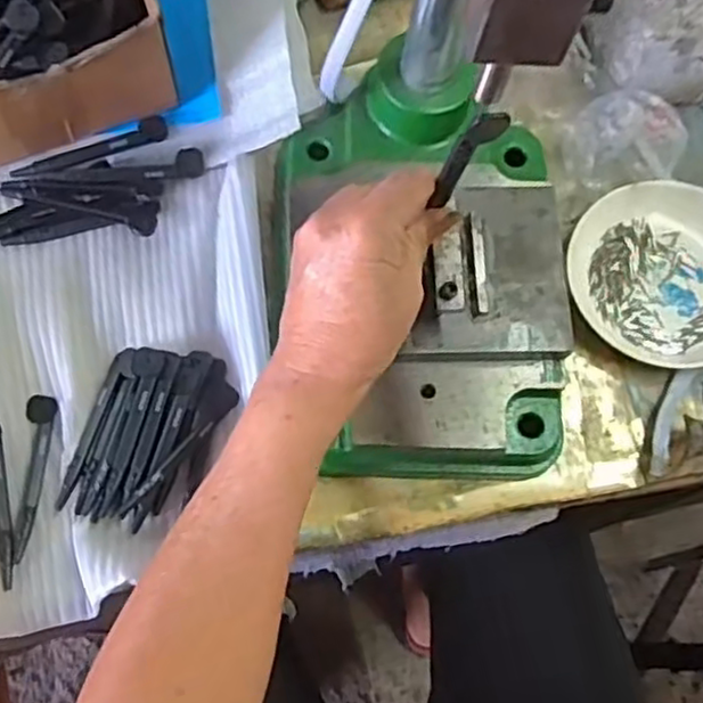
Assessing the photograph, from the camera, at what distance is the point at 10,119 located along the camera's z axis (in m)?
0.45

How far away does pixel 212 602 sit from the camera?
11.47 inches

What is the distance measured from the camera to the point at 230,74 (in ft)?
1.66

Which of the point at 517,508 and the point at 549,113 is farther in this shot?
the point at 549,113

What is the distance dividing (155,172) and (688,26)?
1.055 ft

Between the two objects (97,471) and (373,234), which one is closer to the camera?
(373,234)

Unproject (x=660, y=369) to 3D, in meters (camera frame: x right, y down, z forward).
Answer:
(0.181, 0.014, 0.476)

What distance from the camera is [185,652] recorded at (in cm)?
28.1

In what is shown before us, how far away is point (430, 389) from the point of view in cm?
42.2

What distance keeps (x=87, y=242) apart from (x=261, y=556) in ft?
0.83

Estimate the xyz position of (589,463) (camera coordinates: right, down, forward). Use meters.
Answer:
(0.137, 0.067, 0.455)

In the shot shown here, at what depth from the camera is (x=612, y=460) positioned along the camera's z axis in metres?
0.46

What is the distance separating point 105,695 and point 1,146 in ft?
1.11

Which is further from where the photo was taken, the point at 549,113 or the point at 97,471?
the point at 549,113

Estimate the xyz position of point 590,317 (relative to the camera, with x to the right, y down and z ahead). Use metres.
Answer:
(0.141, -0.017, 0.483)

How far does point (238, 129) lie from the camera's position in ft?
1.63

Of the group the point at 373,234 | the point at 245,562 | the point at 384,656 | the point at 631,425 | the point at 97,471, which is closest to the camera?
the point at 245,562

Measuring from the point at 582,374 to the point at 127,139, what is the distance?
31.0 centimetres

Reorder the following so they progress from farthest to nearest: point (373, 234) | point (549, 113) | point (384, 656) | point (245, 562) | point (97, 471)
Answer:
point (384, 656), point (549, 113), point (97, 471), point (373, 234), point (245, 562)

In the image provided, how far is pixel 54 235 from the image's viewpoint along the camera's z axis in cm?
46.6

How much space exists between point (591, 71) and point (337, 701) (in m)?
0.69

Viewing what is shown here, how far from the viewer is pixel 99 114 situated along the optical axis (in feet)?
1.54

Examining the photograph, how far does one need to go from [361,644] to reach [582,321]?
1.862 feet
